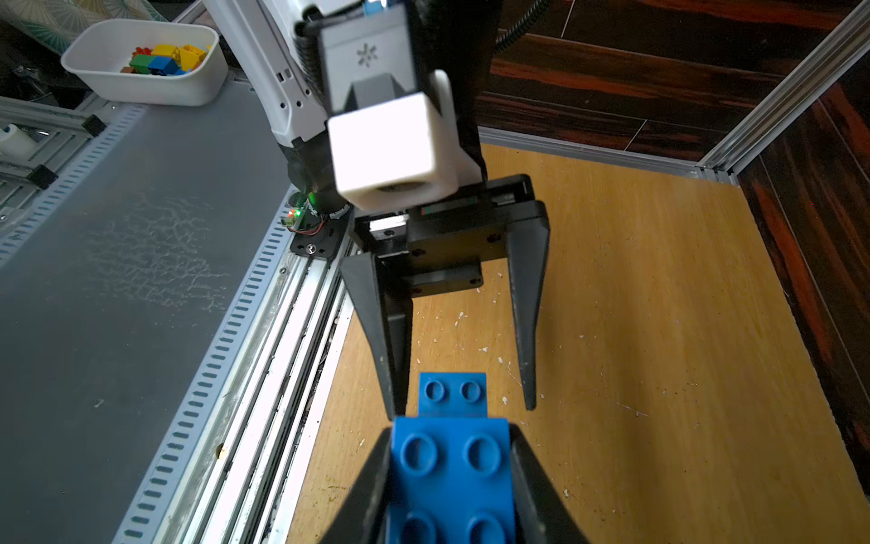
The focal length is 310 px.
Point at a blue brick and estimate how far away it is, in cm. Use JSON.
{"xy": [451, 391], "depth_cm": 9.8}
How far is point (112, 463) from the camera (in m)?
0.348
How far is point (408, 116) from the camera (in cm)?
7.9
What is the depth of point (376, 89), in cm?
8.0
